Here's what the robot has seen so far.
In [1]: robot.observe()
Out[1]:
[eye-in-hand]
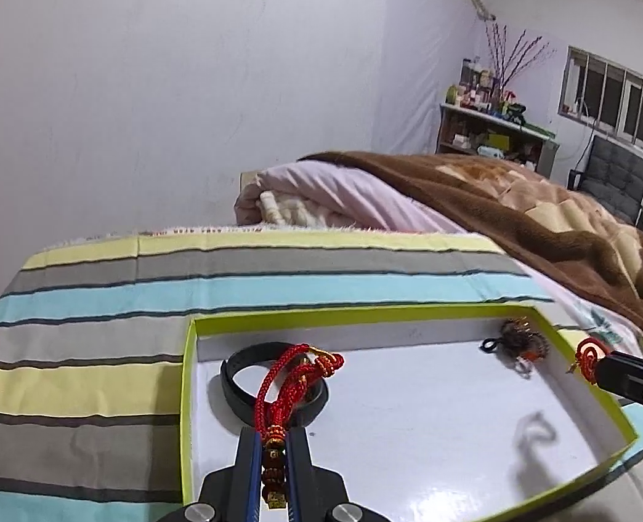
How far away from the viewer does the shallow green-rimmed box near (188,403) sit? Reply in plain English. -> Depth: 0.5 ft.
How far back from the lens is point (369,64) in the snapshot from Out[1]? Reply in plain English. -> That's 5.5 ft.
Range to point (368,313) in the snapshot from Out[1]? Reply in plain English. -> Its depth is about 0.8 ft.
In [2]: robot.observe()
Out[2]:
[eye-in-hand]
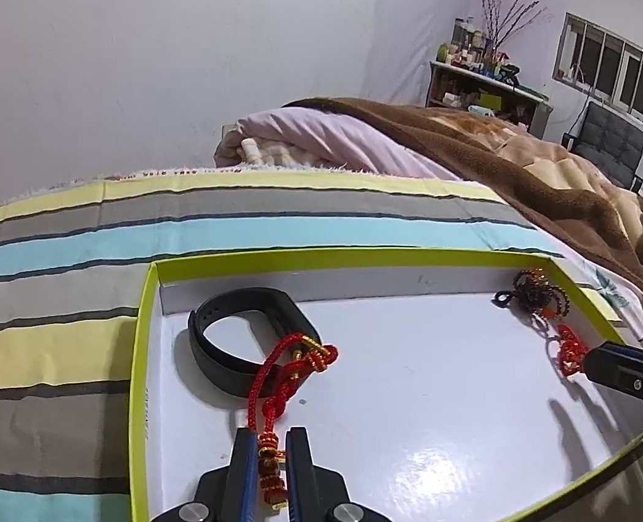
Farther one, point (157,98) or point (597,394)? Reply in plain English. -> Probably point (157,98).
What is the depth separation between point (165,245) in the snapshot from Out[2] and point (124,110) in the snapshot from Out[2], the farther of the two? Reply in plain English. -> It's 2.5 ft deeper.
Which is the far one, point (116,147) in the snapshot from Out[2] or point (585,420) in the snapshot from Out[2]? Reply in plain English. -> Point (116,147) in the snapshot from Out[2] is further away.
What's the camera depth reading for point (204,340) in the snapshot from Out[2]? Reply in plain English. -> Looks like 0.5 ft.
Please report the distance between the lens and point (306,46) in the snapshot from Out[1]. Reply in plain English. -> It's 4.6 ft away.
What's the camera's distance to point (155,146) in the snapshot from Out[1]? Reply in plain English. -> The camera is 3.7 ft from point (155,146) in the snapshot from Out[1].
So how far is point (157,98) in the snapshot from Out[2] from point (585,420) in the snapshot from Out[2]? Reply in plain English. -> Roughly 4.3 ft in a straight line.
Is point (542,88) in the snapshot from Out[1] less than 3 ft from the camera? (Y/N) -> N
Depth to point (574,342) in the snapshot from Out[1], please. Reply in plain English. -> The depth is 1.0 ft.
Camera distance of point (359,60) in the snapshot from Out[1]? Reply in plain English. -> Roughly 5.3 ft.
